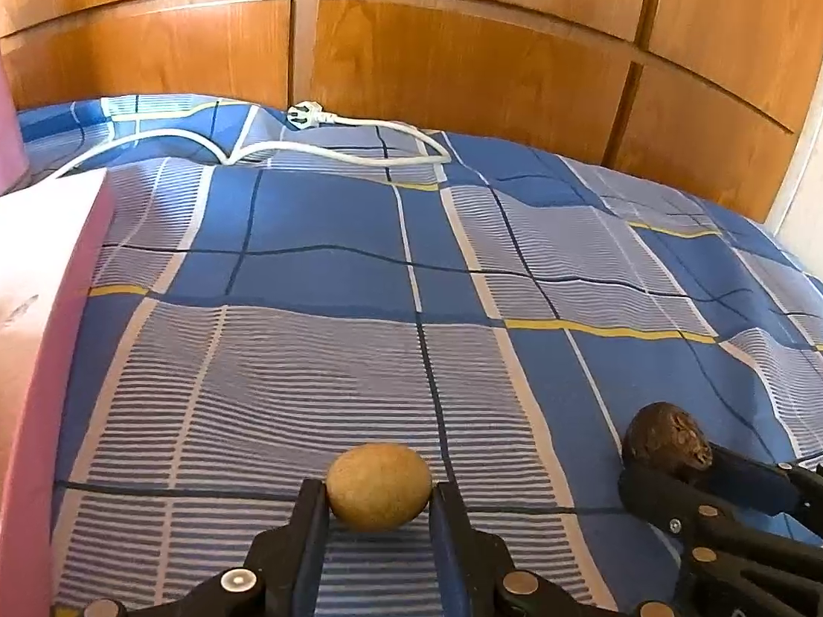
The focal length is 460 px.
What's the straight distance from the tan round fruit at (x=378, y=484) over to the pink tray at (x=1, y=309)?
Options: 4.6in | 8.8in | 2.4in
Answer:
8.8in
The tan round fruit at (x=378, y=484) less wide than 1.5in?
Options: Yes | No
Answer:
Yes
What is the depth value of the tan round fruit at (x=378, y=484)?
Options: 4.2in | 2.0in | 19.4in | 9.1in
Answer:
4.2in
